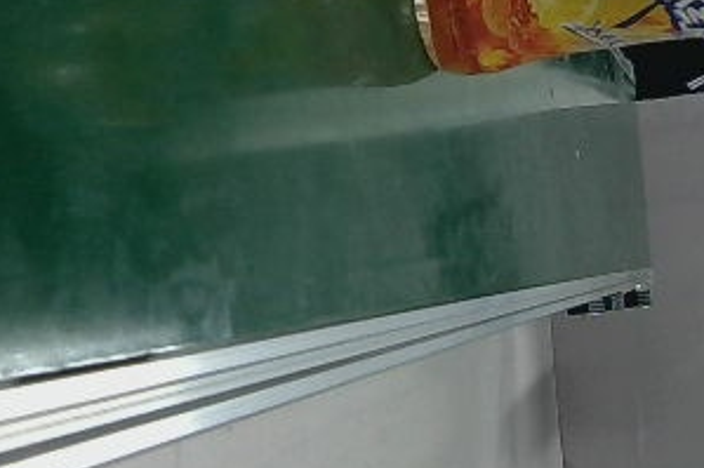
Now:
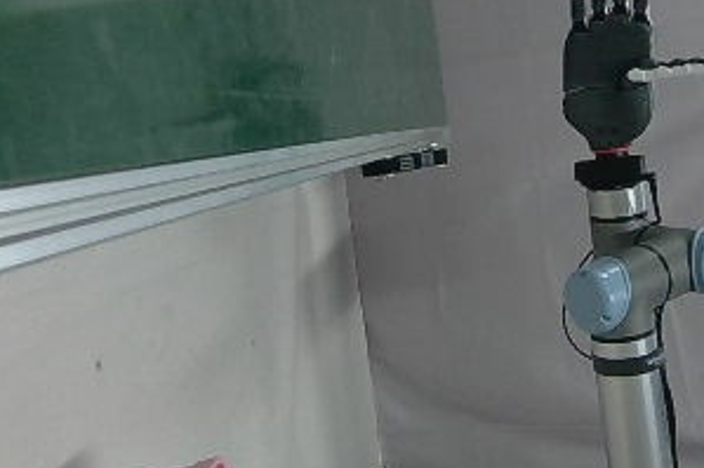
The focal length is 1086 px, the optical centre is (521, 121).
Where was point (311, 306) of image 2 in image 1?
[513, 440]
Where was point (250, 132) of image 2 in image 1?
[466, 279]
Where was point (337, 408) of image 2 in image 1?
out of view
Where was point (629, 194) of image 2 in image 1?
out of view
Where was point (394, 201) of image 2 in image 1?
[597, 339]
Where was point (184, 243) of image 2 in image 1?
[401, 371]
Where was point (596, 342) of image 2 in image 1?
out of view
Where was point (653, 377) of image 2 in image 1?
out of view
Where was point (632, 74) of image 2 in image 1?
out of view
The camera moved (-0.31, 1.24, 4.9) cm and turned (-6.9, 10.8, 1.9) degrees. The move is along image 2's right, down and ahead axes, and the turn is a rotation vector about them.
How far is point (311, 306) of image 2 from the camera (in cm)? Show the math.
Same point in image 1: (513, 440)
Lens distortion: small
Corrected for the turn = (513, 440) rotated by (6.9, -10.8, -1.9) degrees = (317, 310)
Shift in x = 317 - 311 = 6 px, too small to triangulate
Estimated depth: about 139.6 cm
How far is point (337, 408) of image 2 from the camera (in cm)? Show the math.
Same point in image 1: out of view, so can't triangulate
Estimated depth: about 148.1 cm
